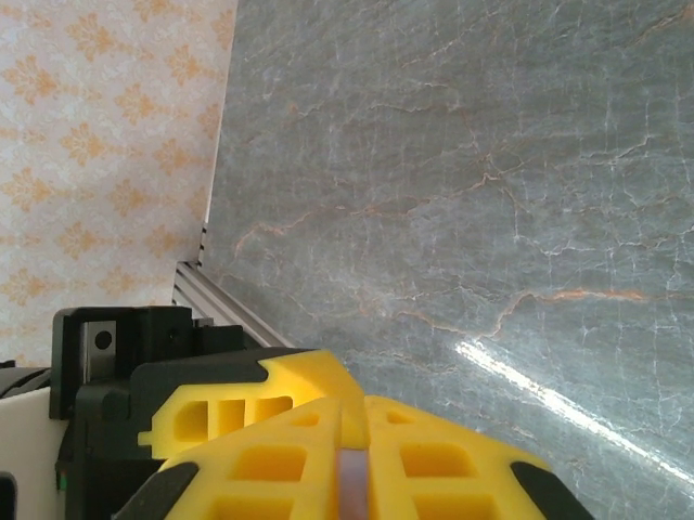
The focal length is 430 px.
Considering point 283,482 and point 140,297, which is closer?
point 283,482

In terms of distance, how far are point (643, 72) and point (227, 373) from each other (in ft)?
0.954

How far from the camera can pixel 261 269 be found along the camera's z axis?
1.830 ft

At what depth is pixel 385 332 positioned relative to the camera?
1.336ft

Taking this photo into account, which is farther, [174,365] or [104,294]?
[104,294]

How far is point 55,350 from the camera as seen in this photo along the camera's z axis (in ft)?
0.437

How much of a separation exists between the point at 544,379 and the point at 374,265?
0.592ft

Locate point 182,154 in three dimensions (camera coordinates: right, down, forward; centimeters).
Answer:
(-27.6, -16.7, 69.1)

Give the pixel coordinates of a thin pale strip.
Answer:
[352, 482]

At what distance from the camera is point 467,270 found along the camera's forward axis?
1.122 feet

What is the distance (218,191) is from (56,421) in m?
0.539

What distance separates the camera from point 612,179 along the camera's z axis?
26.8cm

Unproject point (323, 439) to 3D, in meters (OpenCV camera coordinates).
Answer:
(-0.005, 0.031, 0.070)

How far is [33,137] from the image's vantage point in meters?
0.552

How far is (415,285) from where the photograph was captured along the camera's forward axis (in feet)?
1.248

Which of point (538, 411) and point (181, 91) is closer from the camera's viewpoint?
point (538, 411)

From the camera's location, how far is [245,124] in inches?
22.81

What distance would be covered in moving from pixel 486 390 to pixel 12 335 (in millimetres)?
662
